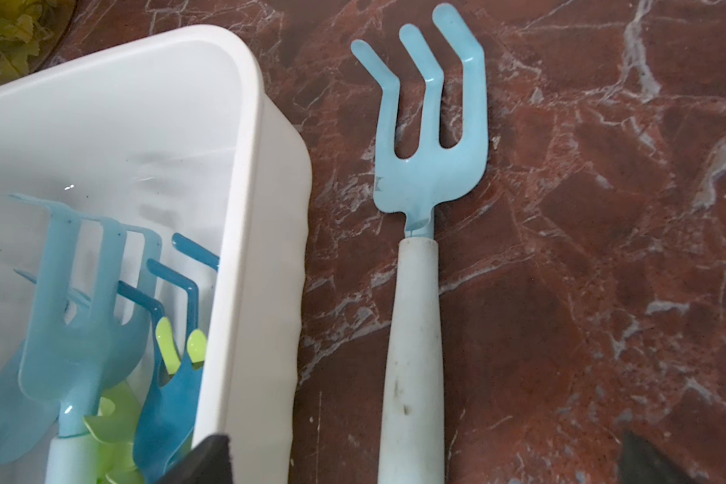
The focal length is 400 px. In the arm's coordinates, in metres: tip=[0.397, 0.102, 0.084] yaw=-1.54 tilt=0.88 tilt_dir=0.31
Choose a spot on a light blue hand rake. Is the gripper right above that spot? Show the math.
Light blue hand rake: at (415, 182)
Going straight down, the gripper lands at: (483, 427)
Error right in the image ≈ -0.026 m
Error up in the image ≈ 0.102 m
Image right, in the arm's axes = (cos(yaw), sin(yaw)) = (cos(-1.54), sin(-1.54)) = (0.031, -1.000)
Image up, in the arm's axes = (-sin(yaw), cos(yaw)) = (1.000, 0.031)
Move = error right · image right + error up · image up = -0.026 · (0.031, -1.000) + 0.102 · (1.000, 0.031) = (0.101, 0.029) m
Target = tip + move = (0.397, 0.102) + (0.101, 0.029) = (0.498, 0.131) m
Distance to move = √(0.101² + 0.029²) = 0.105 m
Lined up (within 0.02 m)? 0.105 ≥ 0.02, so no
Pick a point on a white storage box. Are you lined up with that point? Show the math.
White storage box: at (144, 133)
Going straight down, the gripper lands at: (483, 427)
Error right in the image ≈ -0.188 m
Error up in the image ≈ 0.144 m
Image right, in the arm's axes = (cos(yaw), sin(yaw)) = (cos(-1.54), sin(-1.54)) = (0.031, -1.000)
Image up, in the arm's axes = (-sin(yaw), cos(yaw)) = (1.000, 0.031)
Move = error right · image right + error up · image up = -0.188 · (0.031, -1.000) + 0.144 · (1.000, 0.031) = (0.138, 0.192) m
Target = tip + move = (0.397, 0.102) + (0.138, 0.192) = (0.535, 0.294) m
Distance to move = √(0.138² + 0.192²) = 0.236 m
Lined up (within 0.02 m)? 0.236 ≥ 0.02, so no
